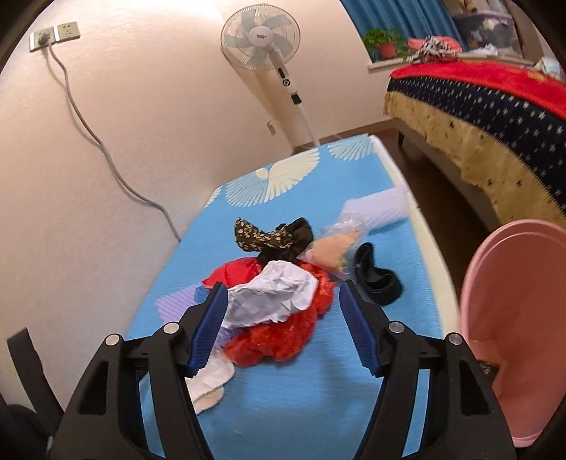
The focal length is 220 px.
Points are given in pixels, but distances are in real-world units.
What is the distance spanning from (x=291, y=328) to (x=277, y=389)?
6.6 centimetres

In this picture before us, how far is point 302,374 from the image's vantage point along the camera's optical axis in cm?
15.6

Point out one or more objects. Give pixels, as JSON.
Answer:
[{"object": "pink bucket", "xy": [519, 318]}]

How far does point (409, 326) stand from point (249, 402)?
0.15 metres

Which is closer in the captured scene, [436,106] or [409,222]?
[409,222]

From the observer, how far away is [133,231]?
368 millimetres

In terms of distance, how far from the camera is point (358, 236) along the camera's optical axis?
0.21 metres

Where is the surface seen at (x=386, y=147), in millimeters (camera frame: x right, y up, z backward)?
(635, 518, -1148)

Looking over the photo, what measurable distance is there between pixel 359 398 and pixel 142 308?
1.271 feet

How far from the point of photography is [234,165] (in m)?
0.78

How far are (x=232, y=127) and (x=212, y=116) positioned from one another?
13.3 centimetres

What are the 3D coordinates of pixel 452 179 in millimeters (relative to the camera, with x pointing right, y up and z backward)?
(500, 155, -483)

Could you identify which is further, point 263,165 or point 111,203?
point 263,165

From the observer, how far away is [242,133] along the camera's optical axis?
2.916 ft

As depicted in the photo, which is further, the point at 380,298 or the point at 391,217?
the point at 391,217

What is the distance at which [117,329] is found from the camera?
28.1 cm

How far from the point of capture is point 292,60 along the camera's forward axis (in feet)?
3.60

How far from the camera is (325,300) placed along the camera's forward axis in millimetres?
184
